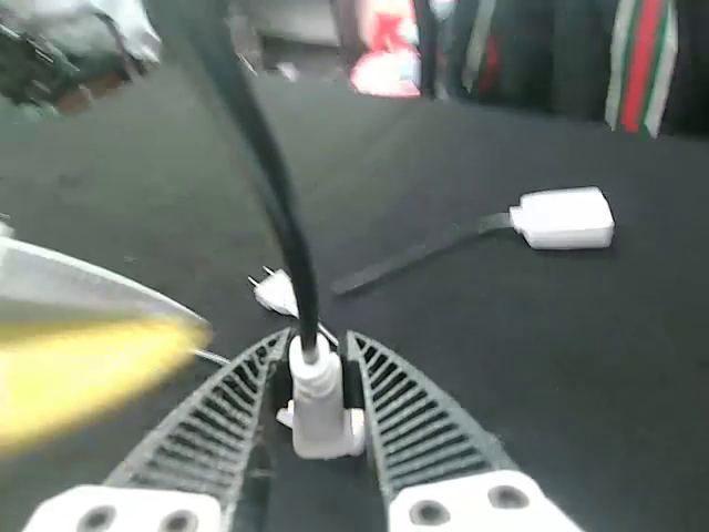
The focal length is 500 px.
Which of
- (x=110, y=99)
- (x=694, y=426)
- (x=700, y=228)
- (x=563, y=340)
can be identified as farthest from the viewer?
(x=110, y=99)

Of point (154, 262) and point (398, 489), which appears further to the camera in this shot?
point (154, 262)

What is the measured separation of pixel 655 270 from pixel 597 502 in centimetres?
14.0

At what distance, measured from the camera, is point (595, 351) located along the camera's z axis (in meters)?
0.254

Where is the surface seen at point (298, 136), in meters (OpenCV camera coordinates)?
(-0.044, -0.108, 0.448)

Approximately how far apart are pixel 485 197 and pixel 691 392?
169mm

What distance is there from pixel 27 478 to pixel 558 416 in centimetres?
26.3

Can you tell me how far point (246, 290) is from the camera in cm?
32.1

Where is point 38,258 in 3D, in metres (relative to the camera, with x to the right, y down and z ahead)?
(-0.090, 0.000, 0.146)

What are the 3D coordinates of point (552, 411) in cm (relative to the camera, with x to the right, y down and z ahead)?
(9.5, 7.2, 23.6)

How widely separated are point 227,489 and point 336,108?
0.434 m

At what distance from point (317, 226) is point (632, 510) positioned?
0.239m

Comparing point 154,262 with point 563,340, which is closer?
point 563,340

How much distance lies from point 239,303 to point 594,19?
1.395 ft

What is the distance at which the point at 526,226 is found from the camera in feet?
1.038

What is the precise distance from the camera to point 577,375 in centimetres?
24.7

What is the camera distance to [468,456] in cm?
8.4

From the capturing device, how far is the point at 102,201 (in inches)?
16.65

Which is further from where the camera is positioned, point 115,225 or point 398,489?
point 115,225

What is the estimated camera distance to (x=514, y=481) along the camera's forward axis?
0.077 m

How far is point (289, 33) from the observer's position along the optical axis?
7.647ft

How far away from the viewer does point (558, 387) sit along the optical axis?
0.244 meters

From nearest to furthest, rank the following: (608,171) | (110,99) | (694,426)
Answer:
(694,426) < (608,171) < (110,99)
